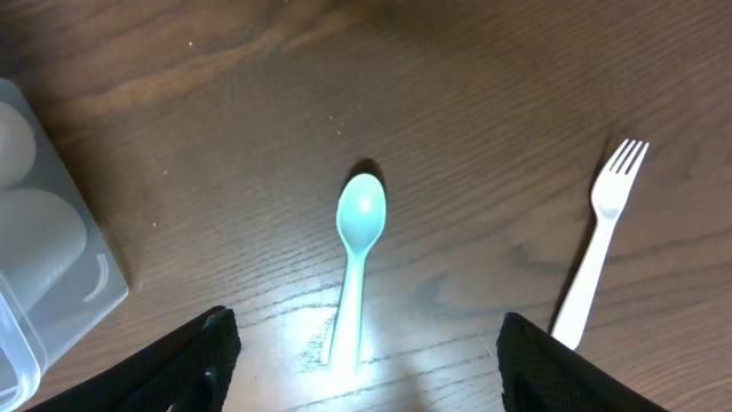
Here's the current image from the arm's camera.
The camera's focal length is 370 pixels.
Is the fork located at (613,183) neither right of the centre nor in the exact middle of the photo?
no
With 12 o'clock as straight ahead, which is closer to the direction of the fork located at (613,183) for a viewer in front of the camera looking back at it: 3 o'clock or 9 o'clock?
9 o'clock
